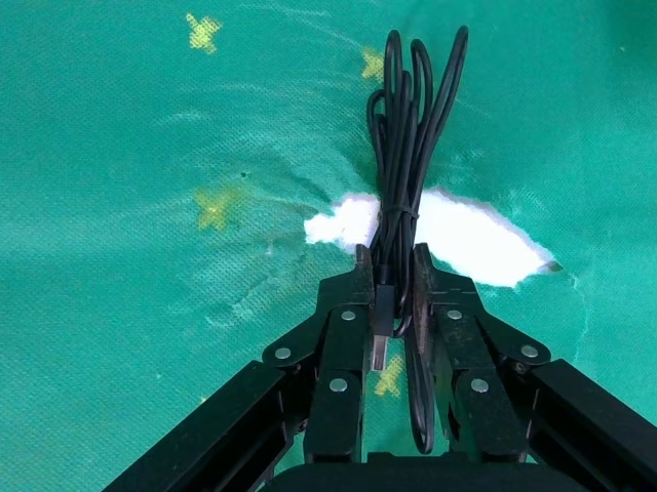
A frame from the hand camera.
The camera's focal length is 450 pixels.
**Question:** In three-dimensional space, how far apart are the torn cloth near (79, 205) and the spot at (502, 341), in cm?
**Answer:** About 16.1 cm.

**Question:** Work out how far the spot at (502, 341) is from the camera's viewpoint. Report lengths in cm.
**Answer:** About 10.2 cm.

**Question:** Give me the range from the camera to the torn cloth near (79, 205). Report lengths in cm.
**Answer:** About 17.8 cm.

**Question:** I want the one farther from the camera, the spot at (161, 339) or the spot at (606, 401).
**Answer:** The spot at (161, 339).

